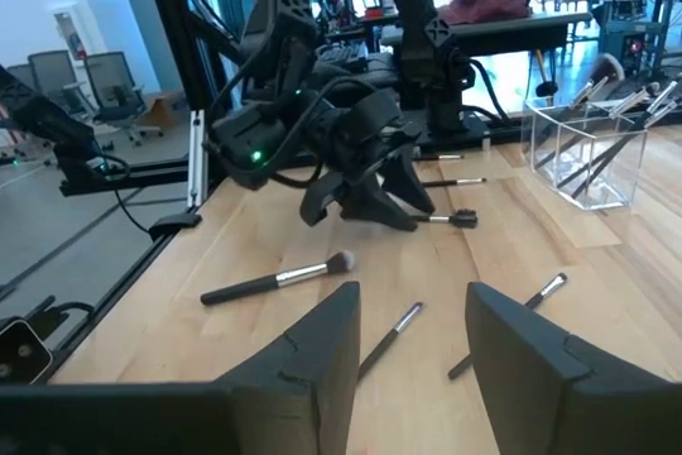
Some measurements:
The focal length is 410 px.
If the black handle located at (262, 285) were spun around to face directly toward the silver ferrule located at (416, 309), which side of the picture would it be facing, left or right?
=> Right.
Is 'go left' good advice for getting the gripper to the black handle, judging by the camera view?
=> Yes.
